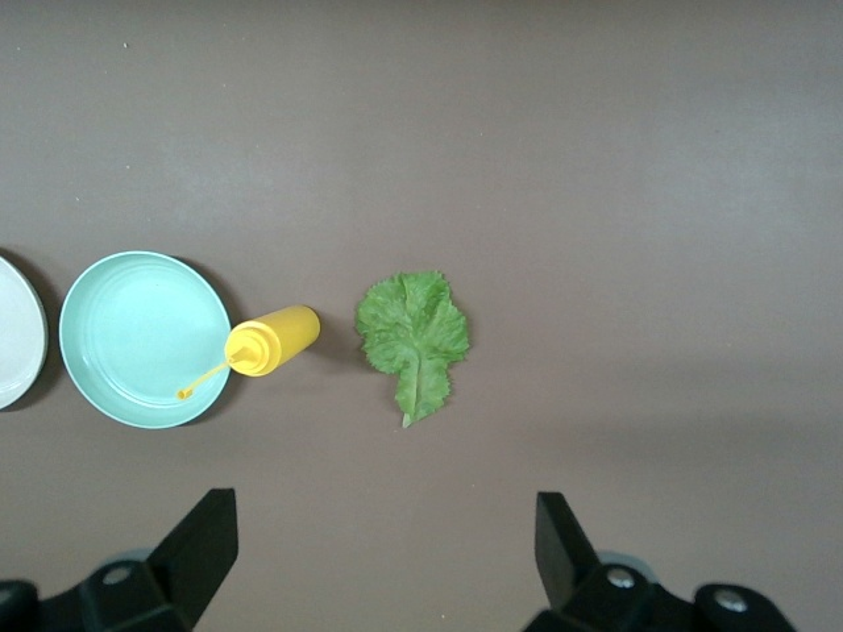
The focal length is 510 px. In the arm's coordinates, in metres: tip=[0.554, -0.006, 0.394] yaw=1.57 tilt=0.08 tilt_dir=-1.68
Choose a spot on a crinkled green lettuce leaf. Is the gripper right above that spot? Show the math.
Crinkled green lettuce leaf: pixel (415, 337)
Where the gripper would land: (439, 336)
Offset right in the image ≈ -0.026 m
Offset up in the image ≈ -0.001 m
Image right, in the arm's axes = (cos(yaw), sin(yaw)) = (cos(1.57), sin(1.57)) = (0.001, 1.000)
Image up, in the arm's axes = (-sin(yaw), cos(yaw)) = (-1.000, 0.001)
Move = offset right × image right + offset up × image up = -0.026 × (0.001, 1.000) + (-0.001) × (-1.000, 0.001) = (0.001, -0.026) m
New position = tip + move = (0.554, -0.006) + (0.001, -0.026) = (0.555, -0.032) m
Length of the move = √(0.001² + (-0.026)²) = 0.026 m
Lined up (within 0.02 m)? 0.026 ≥ 0.02, so no
